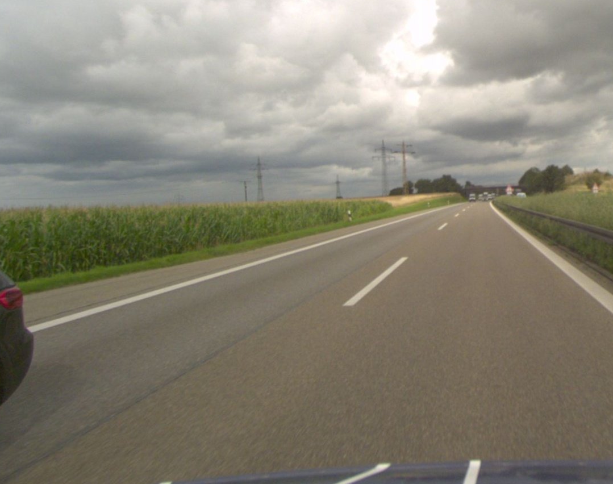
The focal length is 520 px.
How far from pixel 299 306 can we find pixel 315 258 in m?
6.79

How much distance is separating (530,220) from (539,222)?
12.0 ft

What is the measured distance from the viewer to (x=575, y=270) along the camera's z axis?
992 centimetres

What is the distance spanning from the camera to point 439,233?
22757 millimetres

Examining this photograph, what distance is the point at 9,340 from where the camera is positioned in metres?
4.19

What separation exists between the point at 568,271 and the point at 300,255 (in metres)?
8.87

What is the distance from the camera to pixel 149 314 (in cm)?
938

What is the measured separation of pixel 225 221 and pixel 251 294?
1971 cm

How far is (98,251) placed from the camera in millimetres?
20331

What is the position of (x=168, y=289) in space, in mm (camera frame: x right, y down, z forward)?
(-2544, 922, 11944)

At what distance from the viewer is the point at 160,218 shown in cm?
2453

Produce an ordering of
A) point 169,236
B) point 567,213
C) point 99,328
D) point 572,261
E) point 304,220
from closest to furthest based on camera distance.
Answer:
1. point 99,328
2. point 572,261
3. point 567,213
4. point 169,236
5. point 304,220

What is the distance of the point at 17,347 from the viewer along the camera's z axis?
14.0 ft

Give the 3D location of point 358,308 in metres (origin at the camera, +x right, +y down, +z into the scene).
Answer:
(0.83, 1.04, 8.28)

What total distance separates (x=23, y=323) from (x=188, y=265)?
13.2 metres

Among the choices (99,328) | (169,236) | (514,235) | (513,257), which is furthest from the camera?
(169,236)

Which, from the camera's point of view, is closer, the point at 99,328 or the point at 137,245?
the point at 99,328

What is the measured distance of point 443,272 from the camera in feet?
36.5

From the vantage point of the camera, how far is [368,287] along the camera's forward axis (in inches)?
397

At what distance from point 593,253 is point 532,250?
11.9 feet

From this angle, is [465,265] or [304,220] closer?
[465,265]

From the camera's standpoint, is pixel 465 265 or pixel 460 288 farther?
pixel 465 265

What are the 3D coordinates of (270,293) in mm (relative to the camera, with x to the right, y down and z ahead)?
(-548, 942, 10291)
